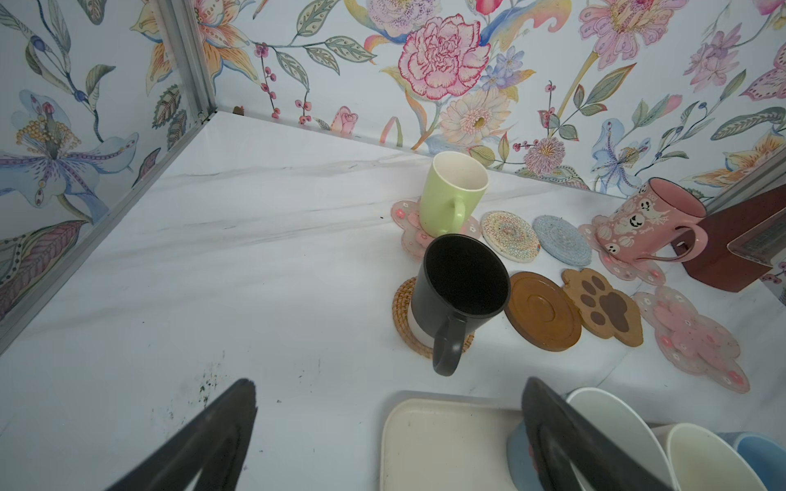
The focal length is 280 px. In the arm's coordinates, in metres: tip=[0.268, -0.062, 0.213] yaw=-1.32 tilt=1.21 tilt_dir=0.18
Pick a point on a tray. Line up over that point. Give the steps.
Tray: pixel (443, 438)
Spot straight below the gripper: (341, 465)
Offset right in the picture ≈ 0.097 m
Offset up in the picture ≈ 0.020 m
Picture right, in the arm's axes = (cos(yaw), sin(yaw)) = (cos(-1.32), sin(-1.32)) = (0.248, -0.969)
Picture up, in the arm's axes = (-sin(yaw), cos(yaw)) = (0.969, 0.248)
Move = offset right × picture right + offset up × picture up = 0.097 × (0.248, -0.969) + 0.020 × (0.969, 0.248) = (0.043, -0.089) m
Target = tip + move = (0.268, -0.062) + (0.043, -0.089) = (0.311, -0.151) m
Distance to move = √(0.043² + (-0.089)²) = 0.099 m
Lined up before moving (within 0.02 m)? 0.099 ≥ 0.02, so no
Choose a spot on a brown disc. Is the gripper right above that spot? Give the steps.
Brown disc: pixel (541, 312)
Spot straight below the gripper: (341, 465)
Offset right in the picture ≈ 0.259 m
Offset up in the picture ≈ 0.159 m
Picture right, in the arm's axes = (cos(yaw), sin(yaw)) = (cos(-1.32), sin(-1.32)) = (0.248, -0.969)
Picture up, in the arm's axes = (-sin(yaw), cos(yaw)) = (0.969, 0.248)
Move = offset right × picture right + offset up × picture up = 0.259 × (0.248, -0.969) + 0.159 × (0.969, 0.248) = (0.218, -0.212) m
Target = tip + move = (0.268, -0.062) + (0.218, -0.212) = (0.486, -0.274) m
Distance to move = √(0.218² + (-0.212)²) = 0.304 m
Lined up (within 0.02 m)? 0.304 ≥ 0.02, so no
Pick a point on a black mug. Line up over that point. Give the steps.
Black mug: pixel (462, 285)
Spot straight below the gripper: (341, 465)
Offset right in the picture ≈ 0.119 m
Offset up in the picture ≈ 0.150 m
Picture right, in the arm's axes = (cos(yaw), sin(yaw)) = (cos(-1.32), sin(-1.32)) = (0.248, -0.969)
Picture up, in the arm's axes = (-sin(yaw), cos(yaw)) = (0.969, 0.248)
Move = offset right × picture right + offset up × picture up = 0.119 × (0.248, -0.969) + 0.150 × (0.969, 0.248) = (0.175, -0.078) m
Target = tip + move = (0.268, -0.062) + (0.175, -0.078) = (0.443, -0.140) m
Distance to move = √(0.175² + (-0.078)²) = 0.192 m
Lined up before moving (within 0.02 m)? 0.192 ≥ 0.02, so no
